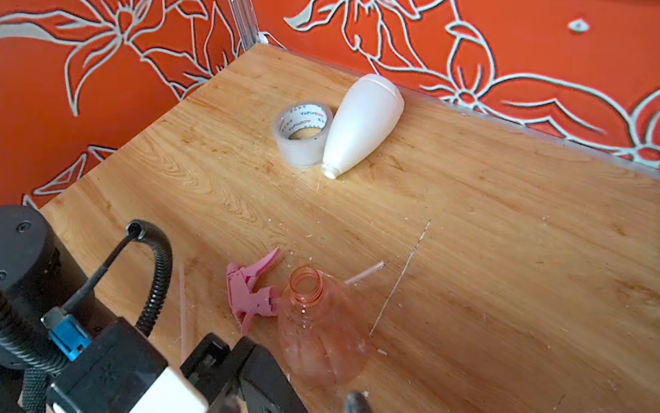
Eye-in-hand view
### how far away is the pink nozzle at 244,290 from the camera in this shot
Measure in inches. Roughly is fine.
about 18 in

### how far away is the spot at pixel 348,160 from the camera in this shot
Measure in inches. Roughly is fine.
about 22 in

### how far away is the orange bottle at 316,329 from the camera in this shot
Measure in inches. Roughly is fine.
about 13 in

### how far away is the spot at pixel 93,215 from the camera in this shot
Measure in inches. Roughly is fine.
about 24 in

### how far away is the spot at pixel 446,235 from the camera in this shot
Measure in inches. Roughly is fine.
about 19 in

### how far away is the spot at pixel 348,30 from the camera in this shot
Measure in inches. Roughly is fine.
about 28 in

